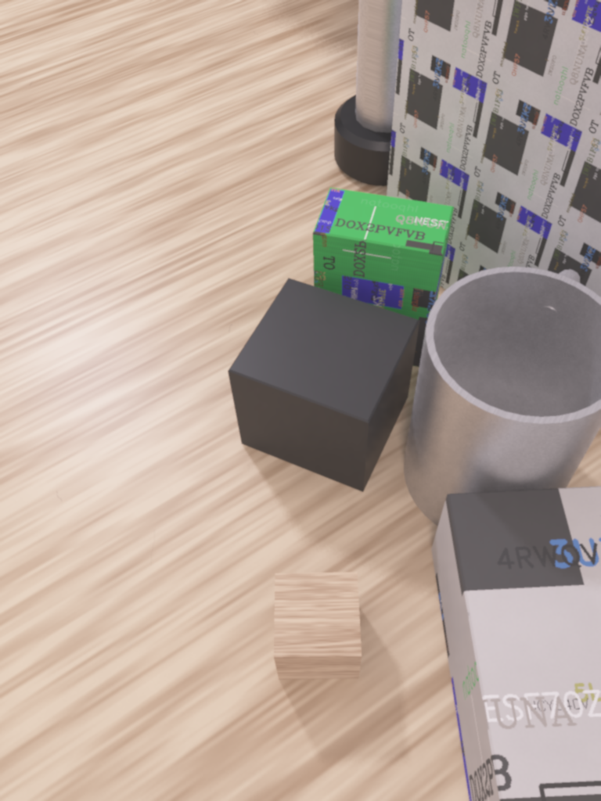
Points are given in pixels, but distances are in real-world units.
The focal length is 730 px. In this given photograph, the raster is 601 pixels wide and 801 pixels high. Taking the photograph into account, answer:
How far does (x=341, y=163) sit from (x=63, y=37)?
0.979ft

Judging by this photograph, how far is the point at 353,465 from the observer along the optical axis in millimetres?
353

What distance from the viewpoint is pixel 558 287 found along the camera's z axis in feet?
1.013

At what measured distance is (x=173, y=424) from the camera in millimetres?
398

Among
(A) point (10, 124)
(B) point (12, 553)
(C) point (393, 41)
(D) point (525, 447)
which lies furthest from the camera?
(A) point (10, 124)

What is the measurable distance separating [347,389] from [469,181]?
0.447ft

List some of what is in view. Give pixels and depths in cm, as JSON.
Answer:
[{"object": "mug", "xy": [508, 367], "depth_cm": 36.0}]

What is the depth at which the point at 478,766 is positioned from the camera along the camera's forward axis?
27.1cm

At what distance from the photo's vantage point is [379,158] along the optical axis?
1.575 ft

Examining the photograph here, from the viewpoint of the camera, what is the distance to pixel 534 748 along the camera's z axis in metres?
0.248

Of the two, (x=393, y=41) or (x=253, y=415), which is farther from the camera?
(x=393, y=41)

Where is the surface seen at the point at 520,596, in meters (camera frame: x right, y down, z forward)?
(0.083, 0.074, 0.278)

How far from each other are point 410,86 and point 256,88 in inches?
9.41

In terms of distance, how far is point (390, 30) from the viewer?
1.393ft

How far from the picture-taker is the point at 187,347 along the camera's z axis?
1.404 feet

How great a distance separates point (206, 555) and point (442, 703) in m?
0.126

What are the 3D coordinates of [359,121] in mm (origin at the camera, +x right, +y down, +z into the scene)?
(39, -184, 486)

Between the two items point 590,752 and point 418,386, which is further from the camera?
point 418,386
